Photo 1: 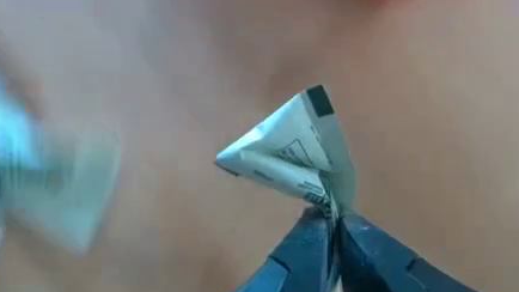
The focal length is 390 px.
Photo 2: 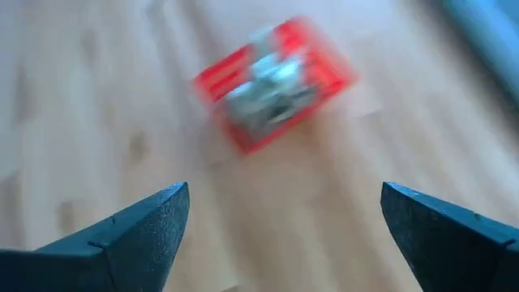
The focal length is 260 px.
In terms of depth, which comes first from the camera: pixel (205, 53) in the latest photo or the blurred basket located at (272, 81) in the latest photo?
the blurred basket located at (272, 81) in the latest photo

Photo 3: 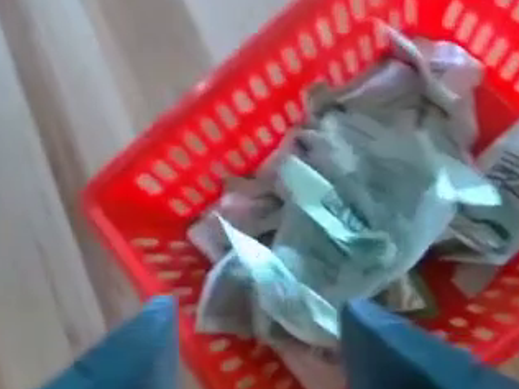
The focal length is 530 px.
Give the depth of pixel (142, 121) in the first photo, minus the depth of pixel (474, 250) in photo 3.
-3.6 centimeters

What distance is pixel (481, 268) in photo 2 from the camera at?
6.4 centimeters

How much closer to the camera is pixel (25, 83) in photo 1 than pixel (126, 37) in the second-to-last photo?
23.1 centimeters

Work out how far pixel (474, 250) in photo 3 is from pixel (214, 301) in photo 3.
8.3 centimeters

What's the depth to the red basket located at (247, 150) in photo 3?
19.8 centimeters

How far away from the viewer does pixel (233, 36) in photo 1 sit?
13.6 centimeters

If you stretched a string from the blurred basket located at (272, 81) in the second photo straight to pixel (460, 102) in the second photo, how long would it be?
25.1 centimeters

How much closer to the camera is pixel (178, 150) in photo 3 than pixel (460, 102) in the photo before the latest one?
15.6 centimeters

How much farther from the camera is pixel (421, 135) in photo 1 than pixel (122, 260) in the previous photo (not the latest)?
6.9 centimeters

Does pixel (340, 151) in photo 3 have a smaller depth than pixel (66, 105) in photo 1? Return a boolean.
false

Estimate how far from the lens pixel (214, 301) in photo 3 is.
16.0 centimeters

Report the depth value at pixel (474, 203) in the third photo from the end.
13.2 centimeters

